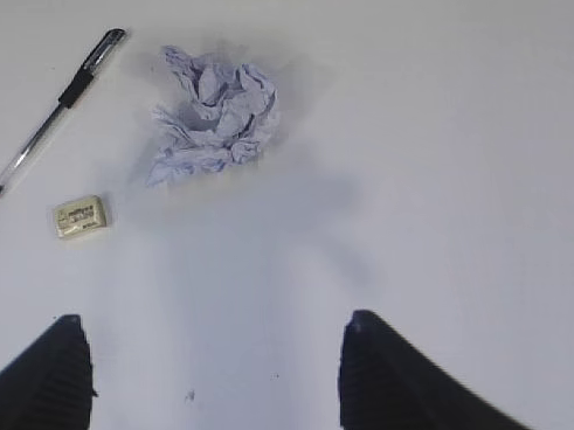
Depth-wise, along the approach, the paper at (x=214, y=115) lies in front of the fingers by 26.2 cm.
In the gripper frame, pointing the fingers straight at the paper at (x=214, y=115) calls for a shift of 0.7 cm to the right and 2.4 cm down.
